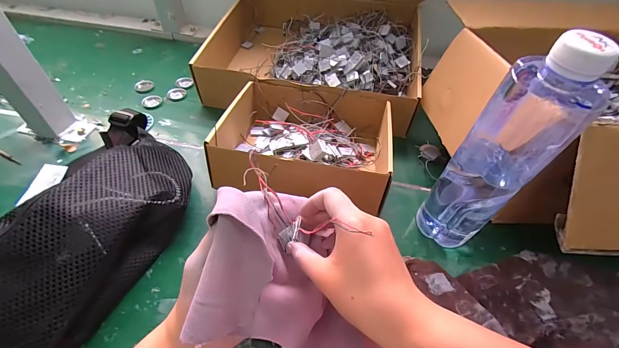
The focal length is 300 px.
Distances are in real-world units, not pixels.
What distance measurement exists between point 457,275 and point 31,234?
0.397 meters

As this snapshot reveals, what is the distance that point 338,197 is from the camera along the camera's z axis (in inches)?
9.37

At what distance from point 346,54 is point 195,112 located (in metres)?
0.275

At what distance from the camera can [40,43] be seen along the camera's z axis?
0.662 meters

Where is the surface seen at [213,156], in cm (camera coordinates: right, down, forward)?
(-11.0, -2.0, 34.4)

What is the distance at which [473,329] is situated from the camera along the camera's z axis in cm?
19.6

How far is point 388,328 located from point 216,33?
0.513 m

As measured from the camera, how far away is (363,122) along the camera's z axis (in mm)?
456

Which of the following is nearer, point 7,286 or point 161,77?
point 7,286

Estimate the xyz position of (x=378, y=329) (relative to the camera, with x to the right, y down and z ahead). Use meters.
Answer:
(0.045, 0.101, 0.196)

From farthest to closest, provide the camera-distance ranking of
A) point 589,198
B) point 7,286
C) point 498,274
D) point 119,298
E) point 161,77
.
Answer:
point 161,77
point 498,274
point 119,298
point 589,198
point 7,286

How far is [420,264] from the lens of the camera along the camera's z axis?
12.72 inches

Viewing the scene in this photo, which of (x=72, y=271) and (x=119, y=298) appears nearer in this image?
(x=72, y=271)

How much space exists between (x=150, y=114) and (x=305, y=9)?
388 mm

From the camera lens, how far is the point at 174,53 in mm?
644

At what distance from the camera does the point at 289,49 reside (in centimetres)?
55.1

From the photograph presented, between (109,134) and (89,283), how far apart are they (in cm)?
22.8

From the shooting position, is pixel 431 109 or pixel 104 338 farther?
pixel 431 109

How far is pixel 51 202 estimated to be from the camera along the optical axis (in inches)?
10.35

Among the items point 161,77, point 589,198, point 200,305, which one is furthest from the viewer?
point 161,77

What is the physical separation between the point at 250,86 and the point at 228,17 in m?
0.207

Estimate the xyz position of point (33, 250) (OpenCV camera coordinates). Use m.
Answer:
(-0.221, 0.061, 0.242)

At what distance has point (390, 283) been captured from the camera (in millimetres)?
203
